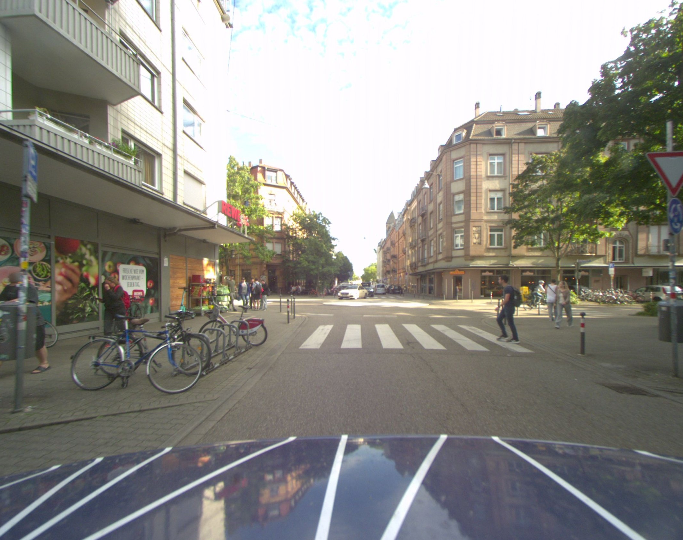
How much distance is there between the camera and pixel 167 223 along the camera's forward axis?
31.4 feet

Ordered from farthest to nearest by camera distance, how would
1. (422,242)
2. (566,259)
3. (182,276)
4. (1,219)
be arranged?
(422,242), (566,259), (182,276), (1,219)

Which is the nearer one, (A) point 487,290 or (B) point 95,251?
(B) point 95,251

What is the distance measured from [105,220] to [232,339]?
5.20 m

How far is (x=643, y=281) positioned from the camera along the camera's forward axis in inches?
1070

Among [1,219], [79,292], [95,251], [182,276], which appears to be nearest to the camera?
[1,219]

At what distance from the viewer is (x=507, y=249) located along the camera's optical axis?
28338 mm

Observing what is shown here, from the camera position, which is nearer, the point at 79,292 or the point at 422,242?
the point at 79,292

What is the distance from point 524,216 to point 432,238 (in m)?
12.1

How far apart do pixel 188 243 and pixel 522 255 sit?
2846cm

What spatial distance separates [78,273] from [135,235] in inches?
90.2

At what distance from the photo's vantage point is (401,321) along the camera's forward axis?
38.7 ft

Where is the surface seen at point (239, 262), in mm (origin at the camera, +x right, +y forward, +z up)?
(-14922, 43548, 1026)

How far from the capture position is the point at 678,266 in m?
27.0

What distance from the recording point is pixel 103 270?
27.3ft

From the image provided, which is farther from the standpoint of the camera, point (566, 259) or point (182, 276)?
point (566, 259)

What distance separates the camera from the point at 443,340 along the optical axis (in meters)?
8.06

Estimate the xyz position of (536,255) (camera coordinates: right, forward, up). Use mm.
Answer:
(18847, 28050, 1350)

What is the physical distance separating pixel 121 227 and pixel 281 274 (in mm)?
34176

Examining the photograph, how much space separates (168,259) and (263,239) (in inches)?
1231

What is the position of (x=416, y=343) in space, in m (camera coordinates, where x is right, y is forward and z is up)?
(2.01, 7.70, -1.98)

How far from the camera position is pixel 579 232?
2384cm

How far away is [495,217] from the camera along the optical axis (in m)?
28.6
